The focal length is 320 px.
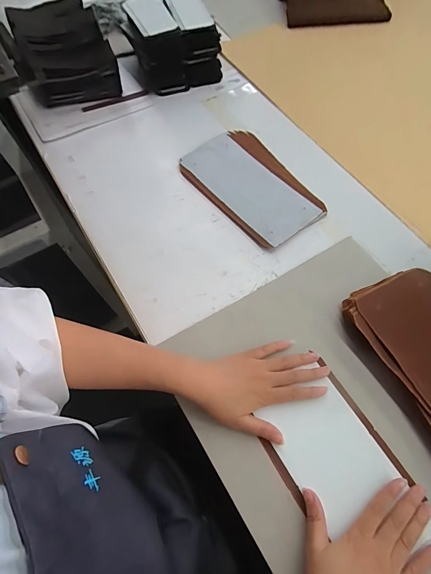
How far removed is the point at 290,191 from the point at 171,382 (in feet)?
1.263

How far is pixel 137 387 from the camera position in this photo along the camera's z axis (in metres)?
0.377

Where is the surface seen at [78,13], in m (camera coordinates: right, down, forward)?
(-0.260, -0.525, 0.707)

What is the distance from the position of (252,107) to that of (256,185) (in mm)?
205

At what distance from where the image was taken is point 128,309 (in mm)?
474

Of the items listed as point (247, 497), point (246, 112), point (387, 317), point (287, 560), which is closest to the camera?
point (287, 560)

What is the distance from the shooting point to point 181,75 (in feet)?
2.387

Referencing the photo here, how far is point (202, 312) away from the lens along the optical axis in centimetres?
46.5

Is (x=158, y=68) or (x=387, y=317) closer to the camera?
(x=387, y=317)

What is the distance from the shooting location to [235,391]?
367mm

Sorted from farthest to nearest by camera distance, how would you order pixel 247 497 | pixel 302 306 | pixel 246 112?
pixel 246 112
pixel 302 306
pixel 247 497

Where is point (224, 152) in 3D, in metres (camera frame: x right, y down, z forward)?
(0.021, -0.239, 0.615)

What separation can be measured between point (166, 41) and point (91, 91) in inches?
6.83

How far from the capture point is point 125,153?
2.088ft

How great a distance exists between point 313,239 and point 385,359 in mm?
220

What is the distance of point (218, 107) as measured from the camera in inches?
27.07

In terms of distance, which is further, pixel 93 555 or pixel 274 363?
pixel 274 363

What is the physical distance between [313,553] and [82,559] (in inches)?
8.91

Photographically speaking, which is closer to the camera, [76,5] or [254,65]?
[76,5]

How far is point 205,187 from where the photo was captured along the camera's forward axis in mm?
585

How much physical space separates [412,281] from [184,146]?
457mm

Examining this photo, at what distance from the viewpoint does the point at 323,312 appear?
45.2 cm

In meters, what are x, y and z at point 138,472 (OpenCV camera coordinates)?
(-0.093, 0.231, 0.381)
